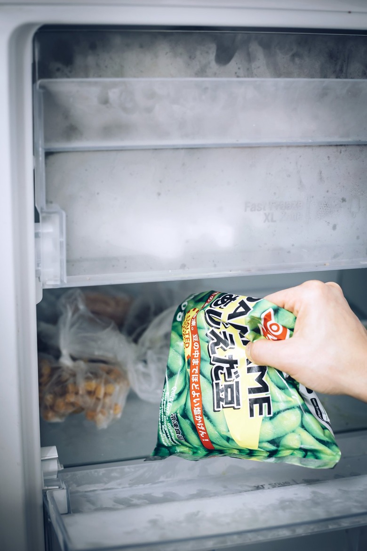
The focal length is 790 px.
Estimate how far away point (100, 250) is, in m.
0.889
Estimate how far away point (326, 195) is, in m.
0.939
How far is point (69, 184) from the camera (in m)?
0.863
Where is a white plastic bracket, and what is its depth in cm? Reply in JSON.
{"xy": [50, 249], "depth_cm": 85.7}
